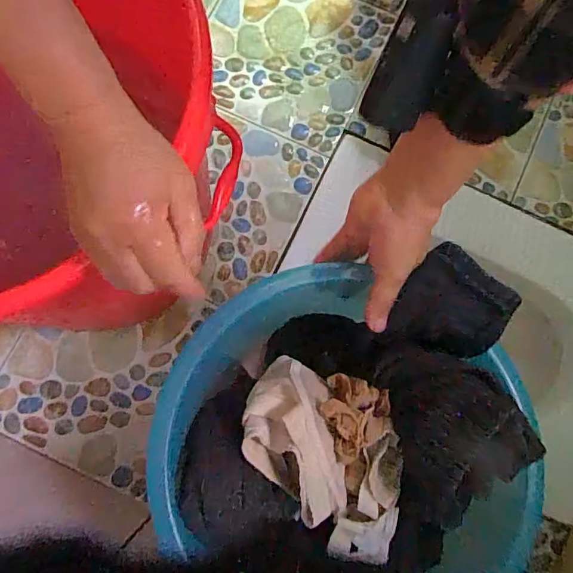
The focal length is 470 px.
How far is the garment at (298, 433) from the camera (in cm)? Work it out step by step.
Opposite edges: (280, 356), (315, 527)
True size ≈ 15.8 cm
Apparent size = sqrt((315 - 280)^2 + (527 - 356)^2) = 175 px
Distance from the camera = focal length * true size / apparent size = 470 * 15.8 / 175 = 42.4 cm
